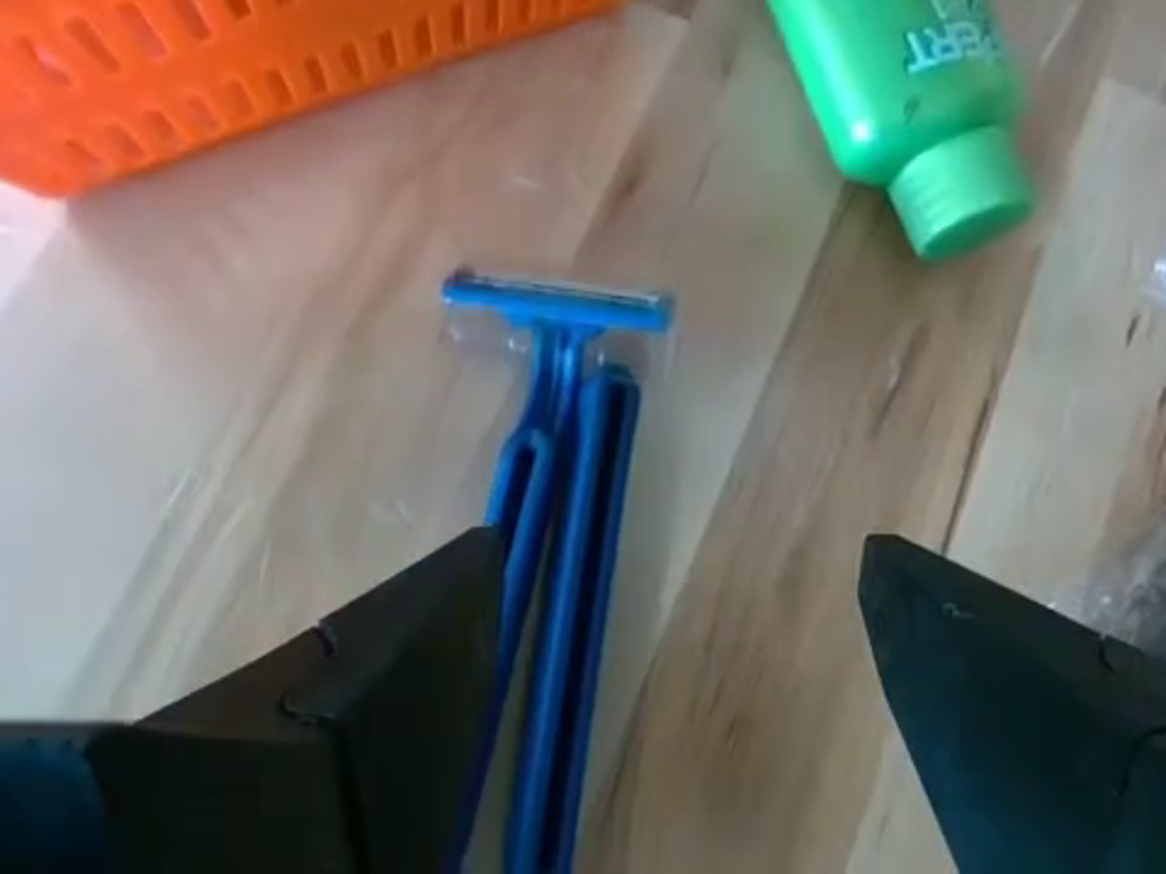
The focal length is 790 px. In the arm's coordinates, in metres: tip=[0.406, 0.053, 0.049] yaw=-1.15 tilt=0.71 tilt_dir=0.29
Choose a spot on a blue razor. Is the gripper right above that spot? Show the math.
Blue razor: pixel (557, 474)
Where the gripper would land: (654, 612)
Error right in the picture ≈ -0.018 m
Error up in the picture ≈ 0.022 m
Picture right, in the arm's axes = (cos(yaw), sin(yaw)) = (cos(-1.15), sin(-1.15)) = (0.408, -0.913)
Picture up, in the arm's axes = (-sin(yaw), cos(yaw)) = (0.913, 0.408)
Move = error right × picture right + error up × picture up = -0.018 × (0.408, -0.913) + 0.022 × (0.913, 0.408) = (0.013, 0.025) m
Goal = tip + move = (0.406, 0.053) + (0.013, 0.025) = (0.419, 0.078) m
Distance to move = √(0.013² + 0.025²) = 0.028 m
Lined up (within 0.02 m)? 0.028 ≥ 0.02, so no
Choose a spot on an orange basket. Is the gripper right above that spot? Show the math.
Orange basket: pixel (197, 88)
Where the gripper would land: (654, 612)
Error right in the picture ≈ -0.081 m
Error up in the picture ≈ 0.082 m
Picture right, in the arm's axes = (cos(yaw), sin(yaw)) = (cos(-1.15), sin(-1.15)) = (0.408, -0.913)
Picture up, in the arm's axes = (-sin(yaw), cos(yaw)) = (0.913, 0.408)
Move = error right × picture right + error up × picture up = -0.081 × (0.408, -0.913) + 0.082 × (0.913, 0.408) = (0.042, 0.107) m
Goal = tip + move = (0.406, 0.053) + (0.042, 0.107) = (0.448, 0.160) m
Distance to move = √(0.042² + 0.107²) = 0.115 m
Lined up (within 0.02 m)? 0.115 ≥ 0.02, so no
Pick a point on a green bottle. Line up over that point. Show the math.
Green bottle: pixel (912, 98)
Where the gripper would land: (654, 612)
Error right in the picture ≈ 0.043 m
Error up in the picture ≈ 0.087 m
Picture right, in the arm's axes = (cos(yaw), sin(yaw)) = (cos(-1.15), sin(-1.15)) = (0.408, -0.913)
Picture up, in the arm's axes = (-sin(yaw), cos(yaw)) = (0.913, 0.408)
Move = error right × picture right + error up × picture up = 0.043 × (0.408, -0.913) + 0.087 × (0.913, 0.408) = (0.097, -0.004) m
Goal = tip + move = (0.406, 0.053) + (0.097, -0.004) = (0.503, 0.049) m
Distance to move = √(0.097² + (-0.004)²) = 0.097 m
Lined up before moving (within 0.02 m)? 0.097 ≥ 0.02, so no
